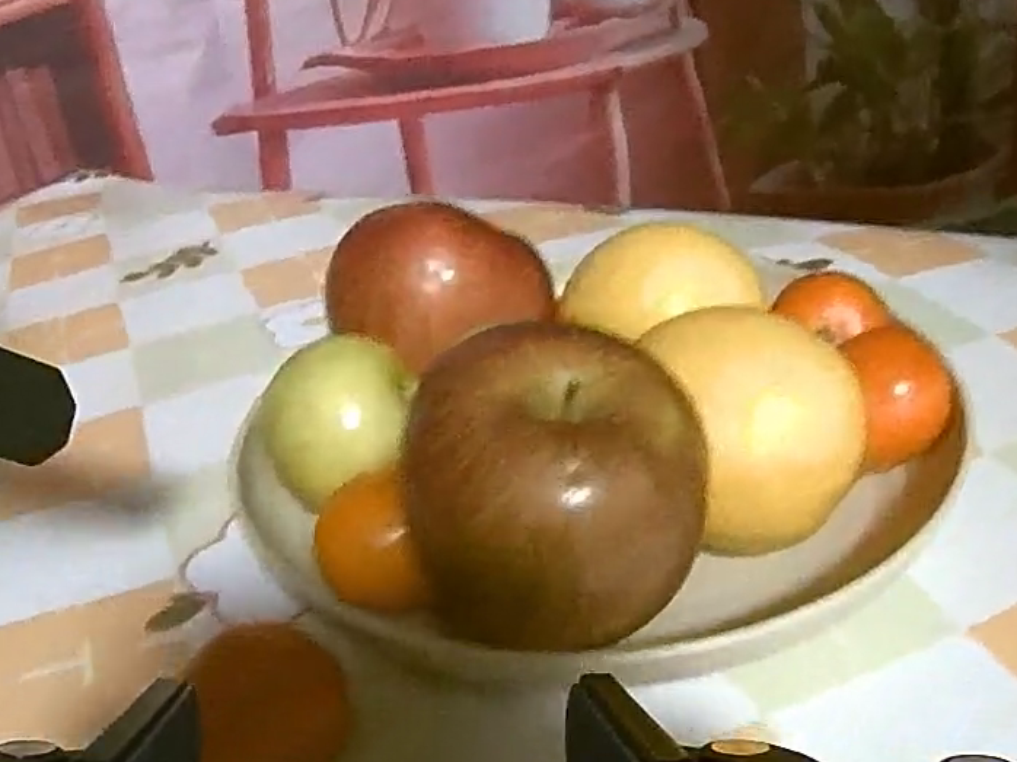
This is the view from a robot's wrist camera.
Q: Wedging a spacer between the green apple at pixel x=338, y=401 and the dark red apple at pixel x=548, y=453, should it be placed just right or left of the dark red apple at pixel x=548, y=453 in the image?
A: left
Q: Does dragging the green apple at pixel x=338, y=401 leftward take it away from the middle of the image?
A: yes
